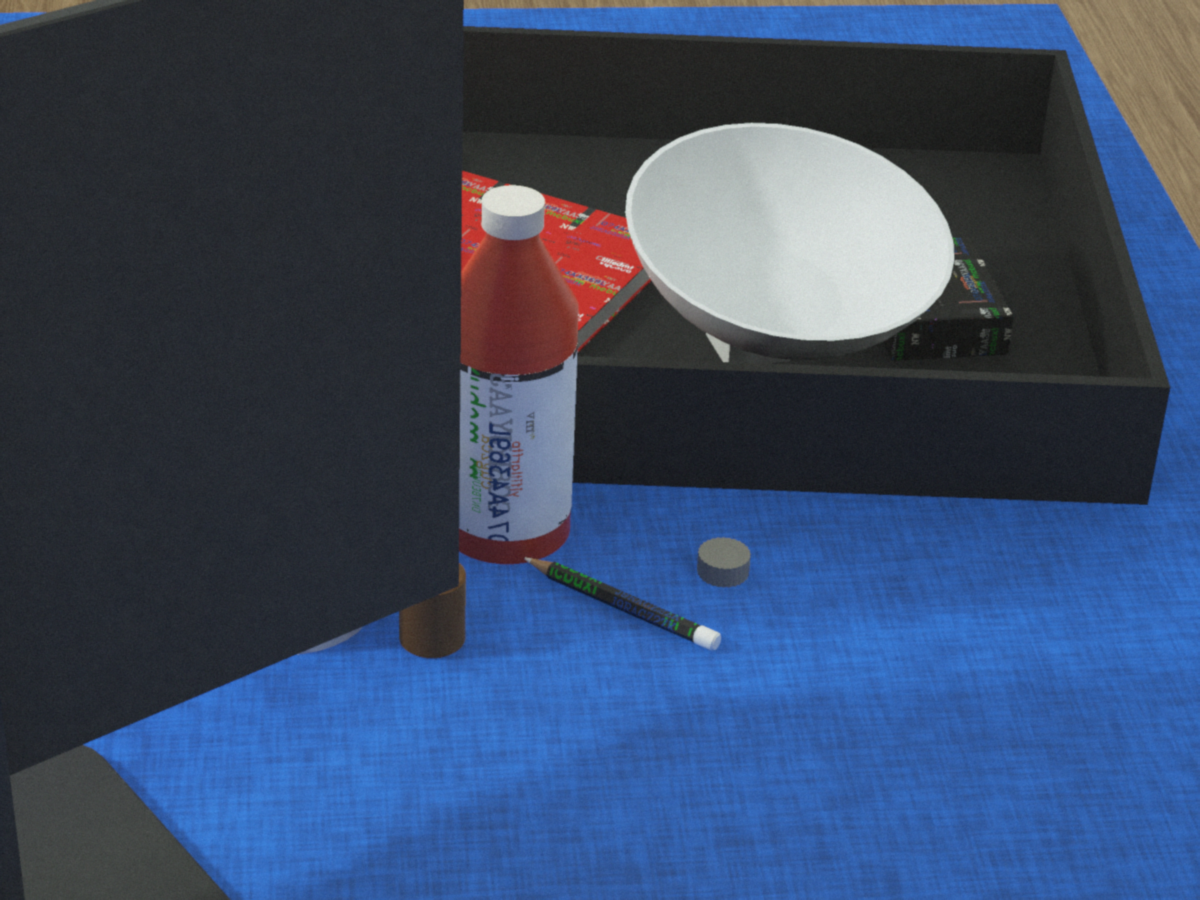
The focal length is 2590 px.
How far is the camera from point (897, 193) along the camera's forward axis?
147.5cm

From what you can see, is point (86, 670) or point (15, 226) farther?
point (86, 670)

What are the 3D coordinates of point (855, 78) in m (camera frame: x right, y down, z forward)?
(0.165, -0.241, 1.677)

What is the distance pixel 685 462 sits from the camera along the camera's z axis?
54.05 inches

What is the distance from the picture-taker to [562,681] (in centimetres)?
124.5

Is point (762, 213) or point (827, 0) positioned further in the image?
point (827, 0)

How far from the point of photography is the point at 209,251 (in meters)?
0.99

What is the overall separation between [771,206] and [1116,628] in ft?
1.13

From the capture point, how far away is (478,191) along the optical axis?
1604mm

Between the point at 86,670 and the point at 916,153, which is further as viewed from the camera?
the point at 916,153

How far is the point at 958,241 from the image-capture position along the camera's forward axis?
61.08 inches

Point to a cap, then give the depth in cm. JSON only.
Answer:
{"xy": [723, 562], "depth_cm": 130.8}

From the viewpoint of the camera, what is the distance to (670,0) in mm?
3796

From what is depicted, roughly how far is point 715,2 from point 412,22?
9.349 feet

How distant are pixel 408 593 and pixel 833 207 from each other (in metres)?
0.45

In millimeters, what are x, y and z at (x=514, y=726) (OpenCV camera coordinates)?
(-40, 130, 1216)

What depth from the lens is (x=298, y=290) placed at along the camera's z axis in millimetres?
1029

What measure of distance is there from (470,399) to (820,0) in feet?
8.71

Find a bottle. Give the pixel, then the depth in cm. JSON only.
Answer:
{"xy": [515, 387], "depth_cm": 125.9}
